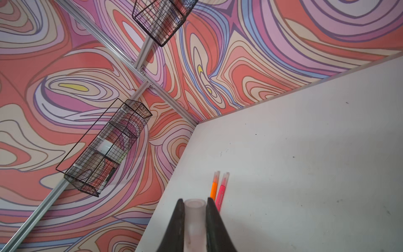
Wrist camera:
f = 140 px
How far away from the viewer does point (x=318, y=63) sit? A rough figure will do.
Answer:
About 40 cm
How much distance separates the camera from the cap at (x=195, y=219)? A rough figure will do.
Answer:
About 7 cm
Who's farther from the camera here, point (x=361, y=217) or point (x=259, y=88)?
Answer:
Point (x=259, y=88)
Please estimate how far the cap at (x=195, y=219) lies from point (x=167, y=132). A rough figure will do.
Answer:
About 77 cm
